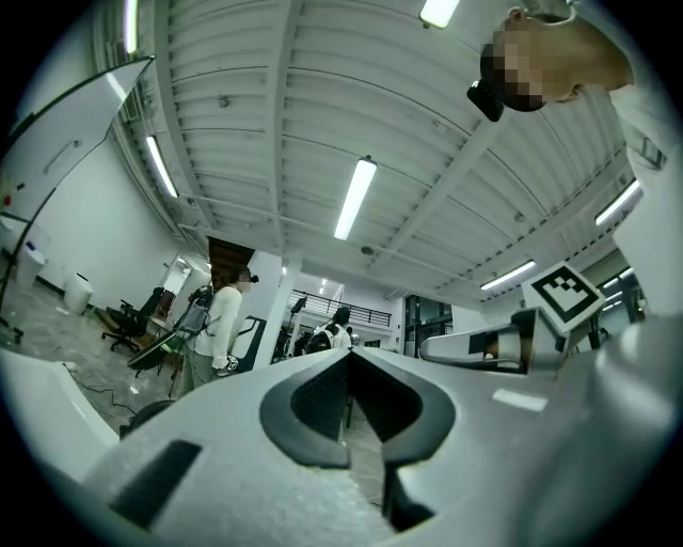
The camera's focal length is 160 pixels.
Input: what depth is the surface at x=424, y=286 at
Report lengths in feet. Say it as you would aloud.
Output: twelve feet
Input: How long would a straight line from the surface at x=362, y=326 to the surface at x=365, y=189 be (feet)? Say it as you would aloud.
Output: twenty feet
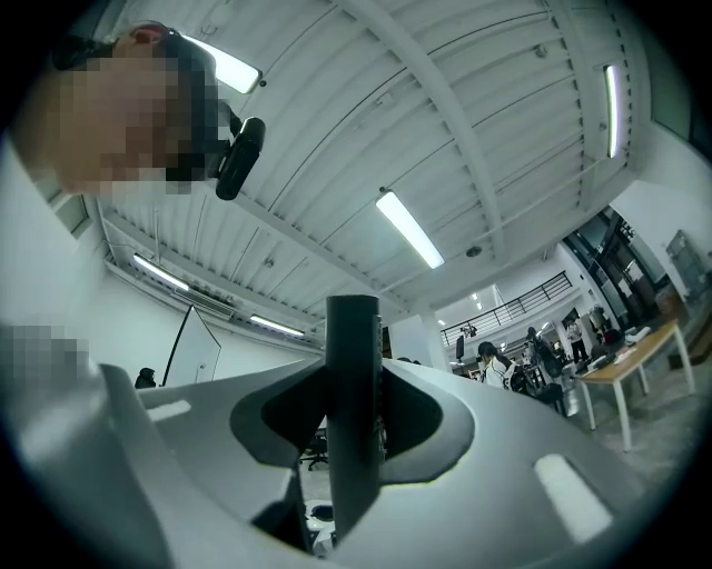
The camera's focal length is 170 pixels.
Input: what depth is the surface at x=388, y=230 at
Report lengths in feet. Say it as you would aloud.
Output: six feet
Input: How long would a straight line from the surface at x=388, y=230 to the surface at x=260, y=248 be (feet)? Say it as you would aloud.
Output: five feet
